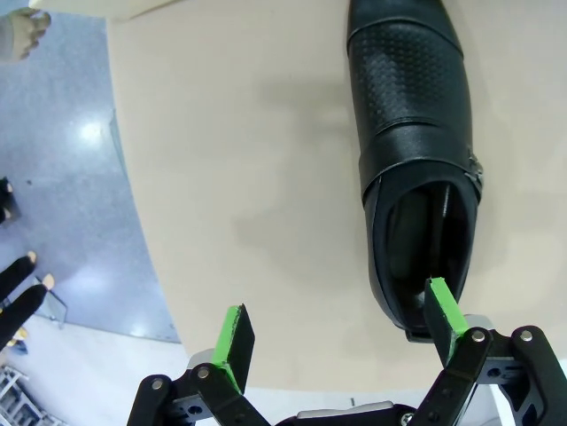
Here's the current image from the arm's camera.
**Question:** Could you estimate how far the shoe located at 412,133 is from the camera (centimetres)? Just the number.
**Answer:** 15.9

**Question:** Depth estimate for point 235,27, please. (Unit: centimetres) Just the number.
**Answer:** 22.7

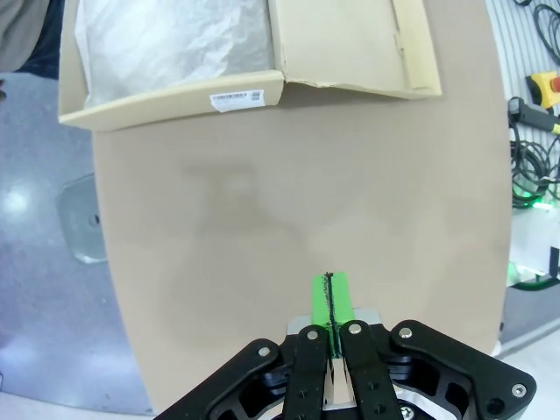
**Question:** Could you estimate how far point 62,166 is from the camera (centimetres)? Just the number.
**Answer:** 120.4

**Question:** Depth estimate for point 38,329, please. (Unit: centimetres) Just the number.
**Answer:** 129.9

